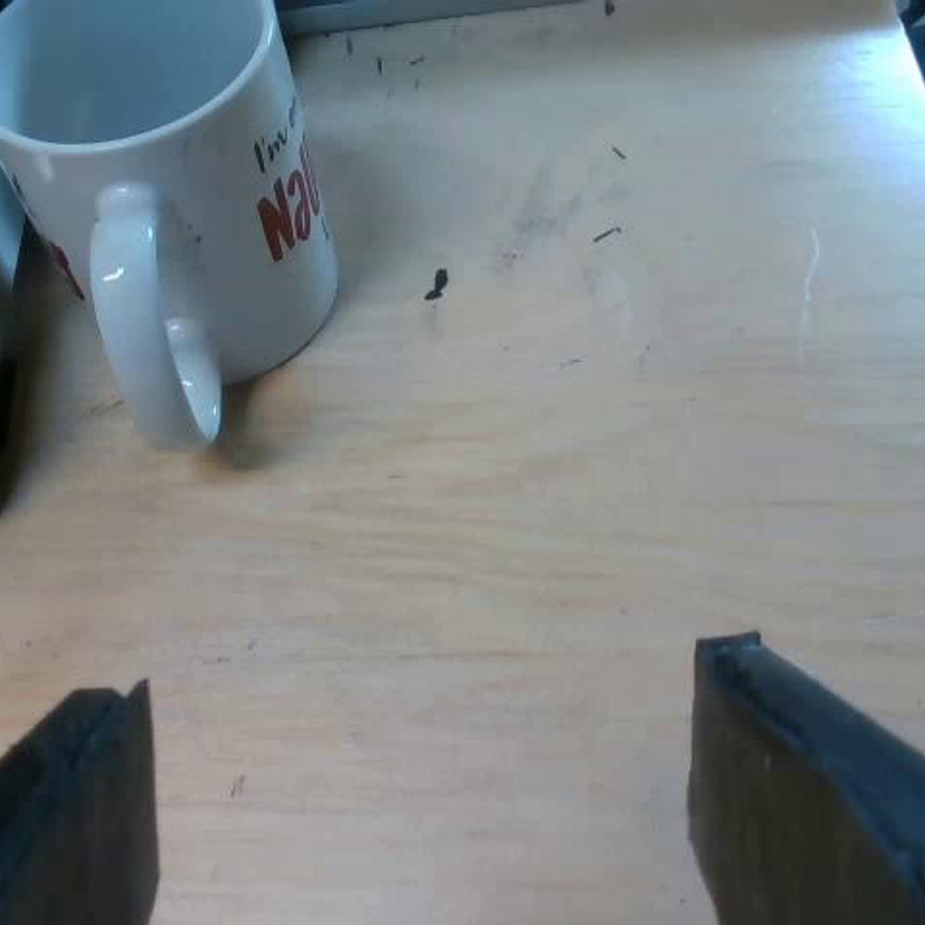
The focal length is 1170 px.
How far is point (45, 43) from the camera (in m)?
0.320
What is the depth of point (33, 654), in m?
0.316
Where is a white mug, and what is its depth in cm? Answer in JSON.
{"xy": [170, 172], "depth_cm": 28.5}
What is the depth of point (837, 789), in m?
0.084
